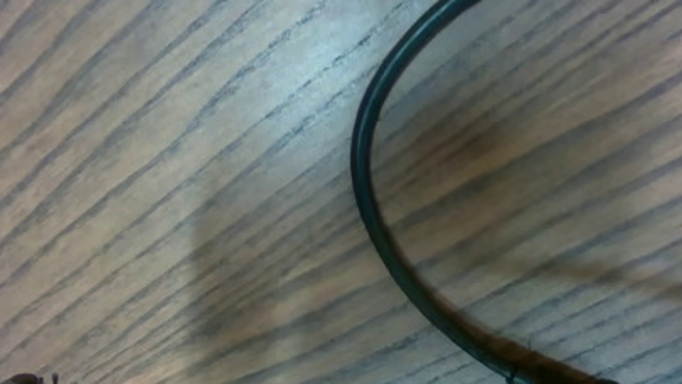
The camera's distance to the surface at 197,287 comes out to 15.1 cm.
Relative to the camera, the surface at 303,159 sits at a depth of 14.1 cm.
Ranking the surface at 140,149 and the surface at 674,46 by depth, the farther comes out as the surface at 140,149.
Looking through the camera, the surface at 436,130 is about 13.5 cm away.
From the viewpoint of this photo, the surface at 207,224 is 14.8 cm away.
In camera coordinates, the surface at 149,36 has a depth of 14.1 cm.
